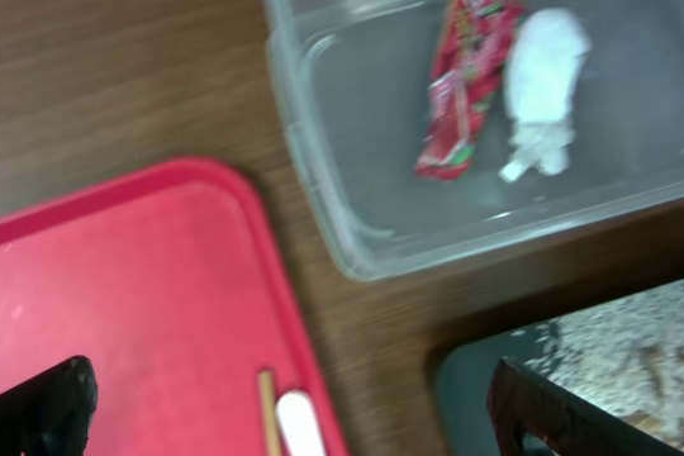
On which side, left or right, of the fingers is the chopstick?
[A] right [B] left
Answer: B
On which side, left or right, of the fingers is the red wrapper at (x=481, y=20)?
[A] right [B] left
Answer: A
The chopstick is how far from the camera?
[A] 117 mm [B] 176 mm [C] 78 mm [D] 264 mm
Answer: D
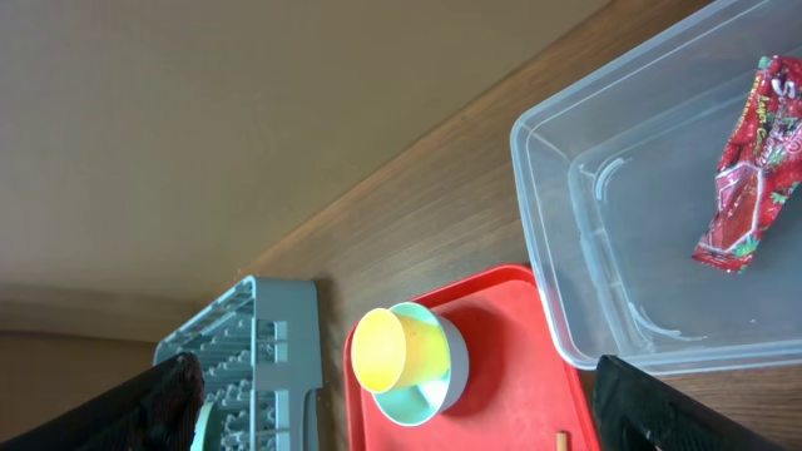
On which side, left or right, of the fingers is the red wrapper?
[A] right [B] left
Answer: A
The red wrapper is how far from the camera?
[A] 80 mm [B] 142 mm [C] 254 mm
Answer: C
